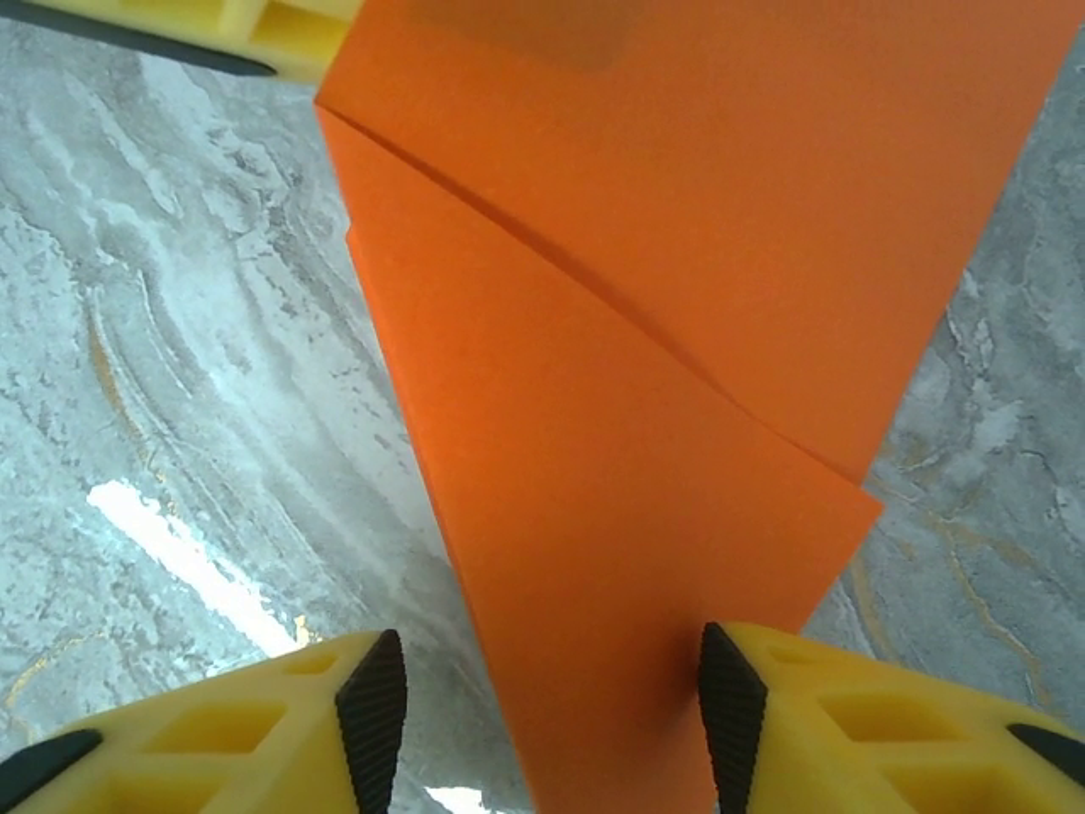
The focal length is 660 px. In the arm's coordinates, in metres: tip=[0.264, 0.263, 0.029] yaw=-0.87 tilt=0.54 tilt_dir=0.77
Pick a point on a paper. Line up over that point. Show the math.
Paper: at (678, 340)
Where the gripper would land: (554, 645)
Gap right in the image ≈ 0.020 m
Gap up in the image ≈ 0.046 m
Image right, in the arm's axes = (cos(yaw), sin(yaw)) = (cos(-0.87), sin(-0.87)) = (0.645, -0.764)
Image up, in the arm's axes = (-sin(yaw), cos(yaw)) = (0.764, 0.645)
Move = gap right × image right + gap up × image up = 0.020 × (0.645, -0.764) + 0.046 × (0.764, 0.645) = (0.048, 0.014) m
Target = tip + move = (0.264, 0.263) + (0.048, 0.014) = (0.312, 0.277) m
Length of the move = √(0.048² + 0.014²) = 0.050 m
Already lined up (within 0.02 m)? 0.050 ≥ 0.02, so no
